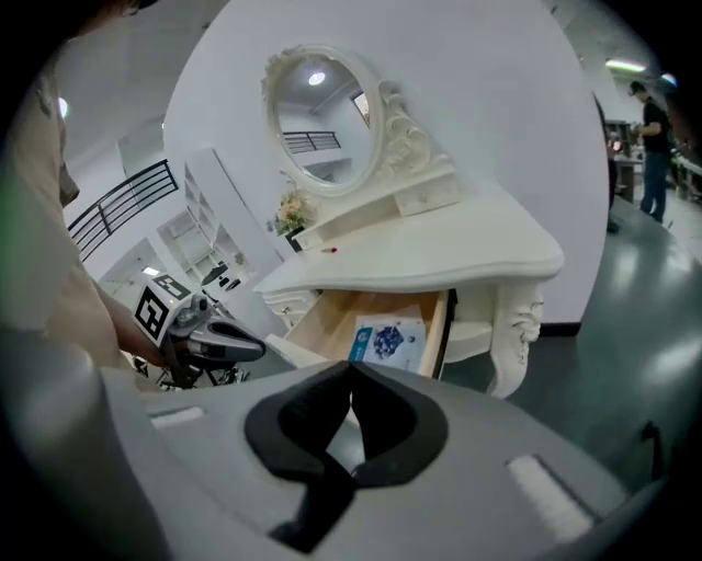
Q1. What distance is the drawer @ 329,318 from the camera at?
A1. ~17.6 inches

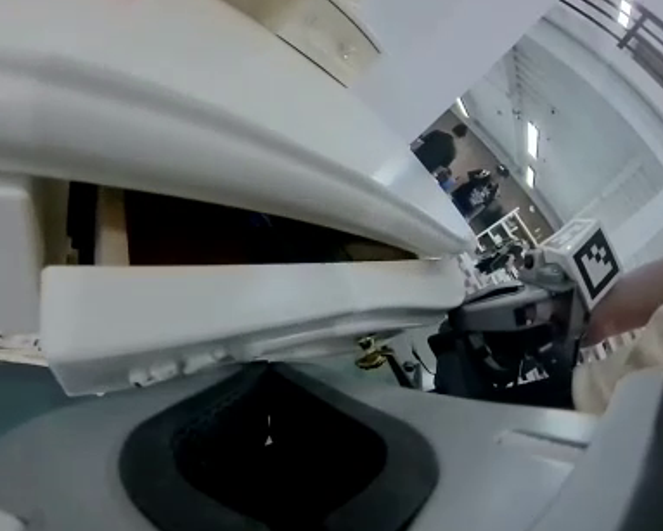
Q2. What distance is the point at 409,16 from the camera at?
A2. ~16.4 inches

